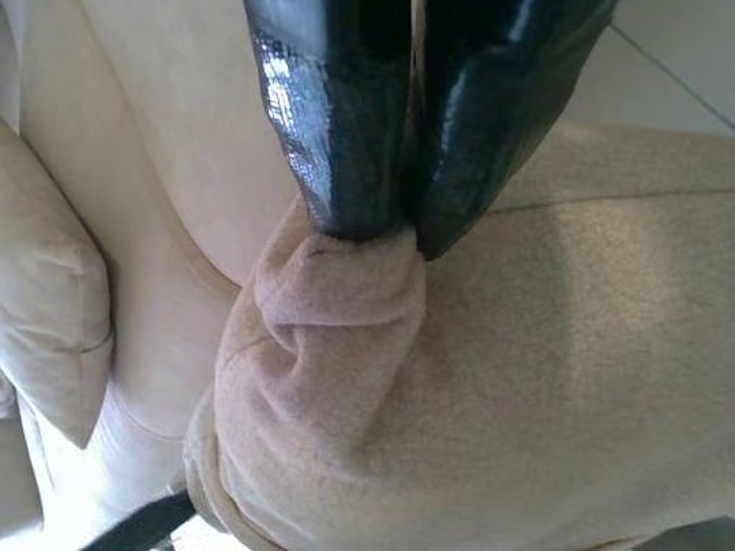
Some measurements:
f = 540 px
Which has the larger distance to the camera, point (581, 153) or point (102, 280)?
point (102, 280)
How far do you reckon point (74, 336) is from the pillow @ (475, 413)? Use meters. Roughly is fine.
0.64
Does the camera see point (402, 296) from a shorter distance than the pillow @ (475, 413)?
yes
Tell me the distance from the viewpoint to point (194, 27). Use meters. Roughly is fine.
0.41
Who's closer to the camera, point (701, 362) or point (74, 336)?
point (701, 362)
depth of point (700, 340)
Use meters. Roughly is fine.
0.11
